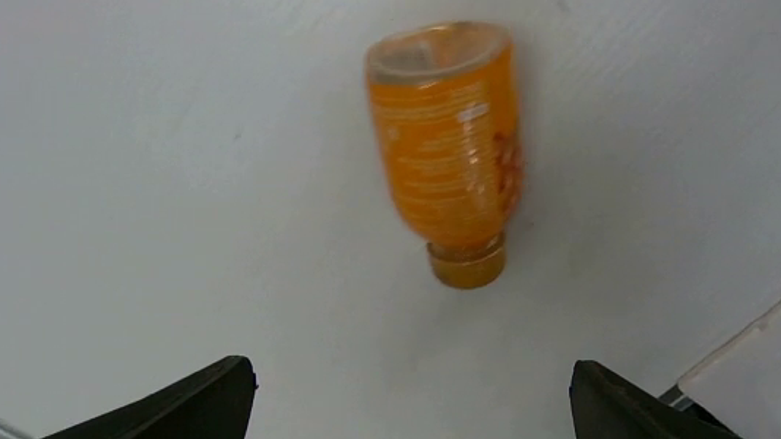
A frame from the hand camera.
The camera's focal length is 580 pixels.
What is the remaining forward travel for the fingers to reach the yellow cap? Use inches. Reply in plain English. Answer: Looking down the gripper's axis, the fingertips are behind the yellow cap by 4.5 inches.
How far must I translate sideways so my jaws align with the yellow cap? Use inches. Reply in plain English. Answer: Taken left-right from the claw, the yellow cap is located 0.8 inches to the right.
